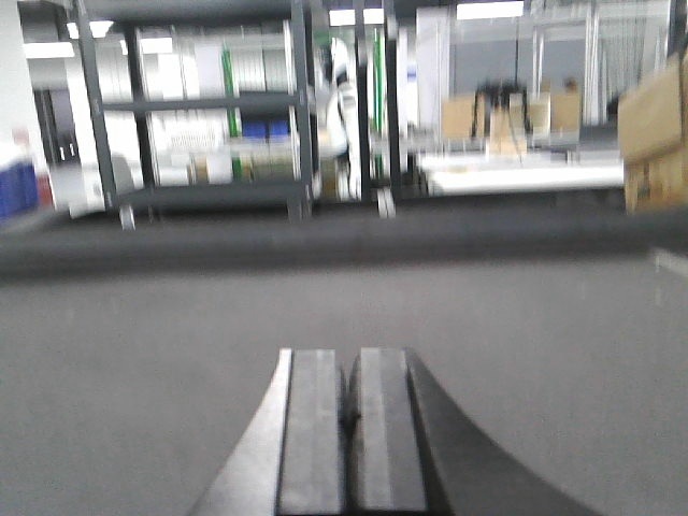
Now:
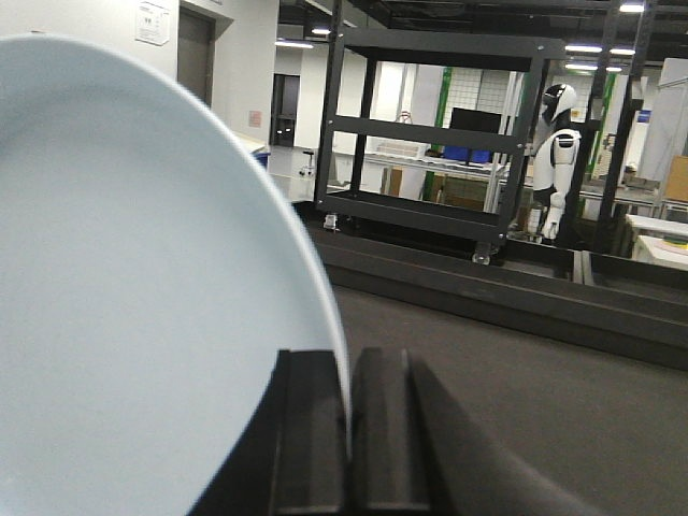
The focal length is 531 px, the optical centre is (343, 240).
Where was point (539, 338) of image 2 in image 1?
[354, 269]
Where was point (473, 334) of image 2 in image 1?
[291, 282]
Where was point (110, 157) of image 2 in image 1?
out of view
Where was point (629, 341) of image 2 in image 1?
[432, 249]
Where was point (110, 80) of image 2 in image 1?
out of view
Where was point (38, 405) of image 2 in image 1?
out of view
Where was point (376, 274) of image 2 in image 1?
[179, 252]
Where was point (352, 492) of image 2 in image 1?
on the gripper
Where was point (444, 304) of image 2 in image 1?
[258, 263]
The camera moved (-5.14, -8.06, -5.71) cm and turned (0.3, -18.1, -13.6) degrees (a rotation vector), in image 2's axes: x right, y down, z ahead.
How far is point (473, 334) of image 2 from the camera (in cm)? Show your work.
Same point in image 1: (291, 282)
Lens distortion: small
Without the rotation = (291, 282) rotated by (-0.3, 18.1, 13.6) degrees = (450, 292)
Disparity in y = 292 - 334 = -42 px
Pixels from centre = 292 - 240 = 52 px
Depth = (focal length * move down - pixels from centre * move ahead) / disparity = (531 * (-8.06) - 52 * (-5.71)) / (-42) = (-4279.86 - (-296.92)) / (-42) = -3982.94 / (-42) = 94.8 cm
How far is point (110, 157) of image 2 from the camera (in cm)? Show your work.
Same point in image 1: out of view, so can't triangulate
Depth ≈ 15.6 cm
